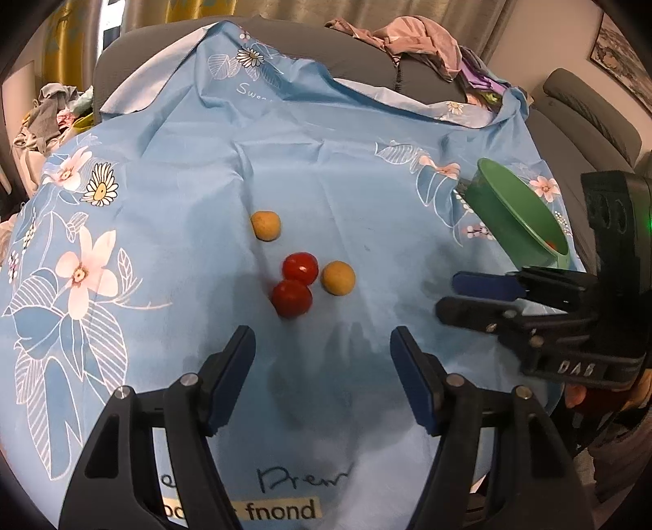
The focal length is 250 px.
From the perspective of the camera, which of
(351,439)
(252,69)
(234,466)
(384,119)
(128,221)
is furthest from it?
(384,119)

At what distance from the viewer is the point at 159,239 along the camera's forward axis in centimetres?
18.0

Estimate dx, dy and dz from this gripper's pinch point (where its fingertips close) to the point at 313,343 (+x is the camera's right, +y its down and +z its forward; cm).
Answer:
(-0.9, 1.8, 3.7)

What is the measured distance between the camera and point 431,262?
0.819ft

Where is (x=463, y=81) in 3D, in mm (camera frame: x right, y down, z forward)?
(430, -585, 540)

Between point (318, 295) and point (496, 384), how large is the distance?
18.4cm

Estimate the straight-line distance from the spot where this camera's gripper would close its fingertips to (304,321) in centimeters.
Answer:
4.9

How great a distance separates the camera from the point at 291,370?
0.150 metres

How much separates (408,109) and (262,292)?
0.632 metres

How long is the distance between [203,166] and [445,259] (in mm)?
272

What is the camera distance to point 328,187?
0.922ft

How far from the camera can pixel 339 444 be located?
125 millimetres

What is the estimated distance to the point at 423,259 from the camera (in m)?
0.248

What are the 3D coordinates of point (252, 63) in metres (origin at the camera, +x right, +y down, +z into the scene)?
(-0.155, -0.421, 0.375)

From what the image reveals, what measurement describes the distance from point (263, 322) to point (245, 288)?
0.026m

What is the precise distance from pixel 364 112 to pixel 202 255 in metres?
0.514

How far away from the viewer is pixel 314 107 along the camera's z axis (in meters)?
0.447

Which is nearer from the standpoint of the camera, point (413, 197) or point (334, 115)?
point (413, 197)

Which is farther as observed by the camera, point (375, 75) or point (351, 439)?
point (375, 75)

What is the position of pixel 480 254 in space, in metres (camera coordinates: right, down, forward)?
(0.181, -0.015, 0.256)

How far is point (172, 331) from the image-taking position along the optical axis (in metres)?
0.144

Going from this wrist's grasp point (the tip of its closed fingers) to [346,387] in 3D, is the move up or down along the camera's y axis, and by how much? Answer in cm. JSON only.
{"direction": "down", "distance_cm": 4.5}

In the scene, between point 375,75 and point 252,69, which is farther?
point 375,75

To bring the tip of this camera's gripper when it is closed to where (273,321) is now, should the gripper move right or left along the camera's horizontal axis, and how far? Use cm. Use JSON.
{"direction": "left", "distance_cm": 3.3}

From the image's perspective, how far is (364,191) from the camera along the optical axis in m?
0.295

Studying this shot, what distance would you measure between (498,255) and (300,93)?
1.616ft

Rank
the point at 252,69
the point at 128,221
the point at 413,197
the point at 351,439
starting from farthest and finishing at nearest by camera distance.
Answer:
the point at 252,69
the point at 413,197
the point at 128,221
the point at 351,439
